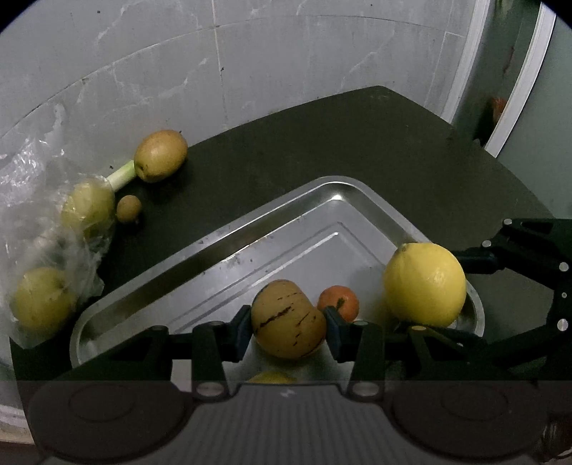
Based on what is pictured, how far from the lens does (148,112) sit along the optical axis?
238 mm

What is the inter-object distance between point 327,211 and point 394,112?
259mm

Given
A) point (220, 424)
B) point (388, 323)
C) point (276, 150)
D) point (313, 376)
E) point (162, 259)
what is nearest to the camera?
point (220, 424)

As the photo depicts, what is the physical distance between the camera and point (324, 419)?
0.045 metres

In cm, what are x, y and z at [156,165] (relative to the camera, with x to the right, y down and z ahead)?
(-13.5, -7.8, 23.8)

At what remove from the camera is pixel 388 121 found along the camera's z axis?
1.156 feet

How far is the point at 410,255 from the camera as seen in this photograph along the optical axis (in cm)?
15.1

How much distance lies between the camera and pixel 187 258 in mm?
197

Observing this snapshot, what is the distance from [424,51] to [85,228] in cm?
69.5

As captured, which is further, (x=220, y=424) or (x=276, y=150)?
(x=276, y=150)

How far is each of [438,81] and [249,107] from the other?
589 mm

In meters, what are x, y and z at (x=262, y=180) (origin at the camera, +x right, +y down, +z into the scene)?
(-0.029, -0.065, 0.271)

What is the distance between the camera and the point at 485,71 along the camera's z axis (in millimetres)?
611

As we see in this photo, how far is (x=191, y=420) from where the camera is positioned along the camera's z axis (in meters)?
0.043

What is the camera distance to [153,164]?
0.236 metres

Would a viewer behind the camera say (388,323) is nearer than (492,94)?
Yes

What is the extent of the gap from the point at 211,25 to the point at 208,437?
1.064 feet
